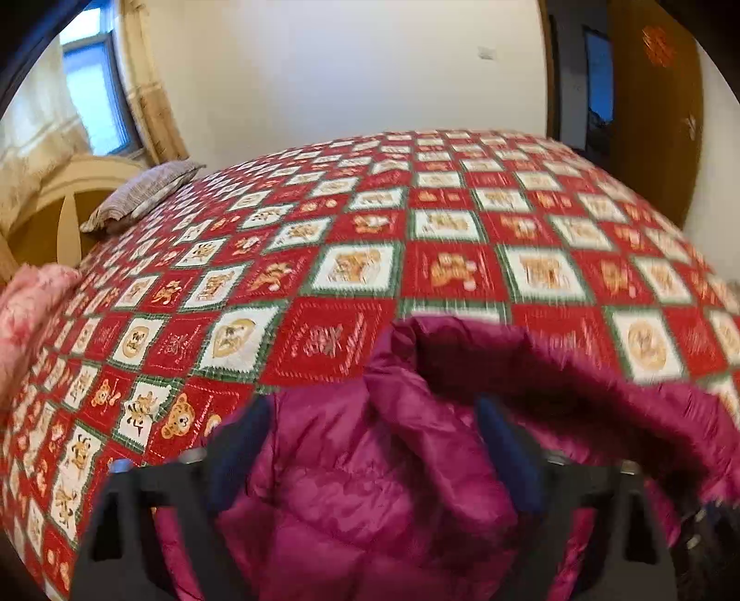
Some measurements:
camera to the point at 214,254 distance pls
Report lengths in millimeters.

374

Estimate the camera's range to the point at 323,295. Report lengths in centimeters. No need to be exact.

25

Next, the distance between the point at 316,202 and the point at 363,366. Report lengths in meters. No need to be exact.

0.34

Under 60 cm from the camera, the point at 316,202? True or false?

true

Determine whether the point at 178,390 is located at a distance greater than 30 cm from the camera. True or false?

false

